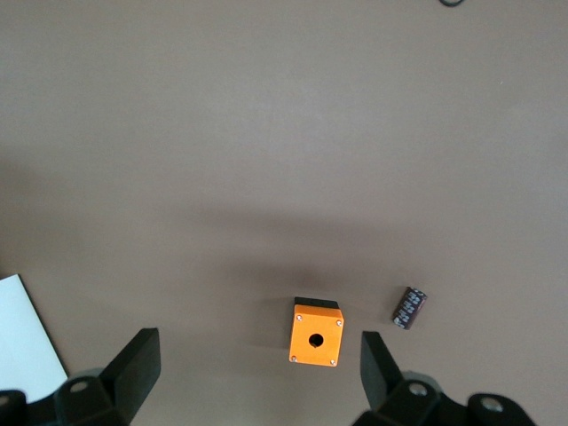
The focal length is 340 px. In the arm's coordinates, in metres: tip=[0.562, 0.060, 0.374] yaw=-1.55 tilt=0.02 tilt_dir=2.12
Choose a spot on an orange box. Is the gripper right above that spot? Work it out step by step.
Orange box: pixel (318, 323)
Going straight down, the gripper lands at: (281, 221)
Offset right in the image ≈ 0.053 m
Offset up in the image ≈ -0.144 m
Image right, in the arm's axes = (cos(yaw), sin(yaw)) = (cos(-1.55), sin(-1.55)) = (0.021, -1.000)
Image up, in the arm's axes = (-sin(yaw), cos(yaw)) = (1.000, 0.021)
Move = offset right × image right + offset up × image up = 0.053 × (0.021, -1.000) + (-0.144) × (1.000, 0.021) = (-0.143, -0.056) m
Target = tip + move = (0.562, 0.060) + (-0.143, -0.056) = (0.419, 0.004) m
Length of the move = √((-0.143)² + (-0.056)²) = 0.154 m
Lined up (within 0.02 m)? 0.154 ≥ 0.02, so no
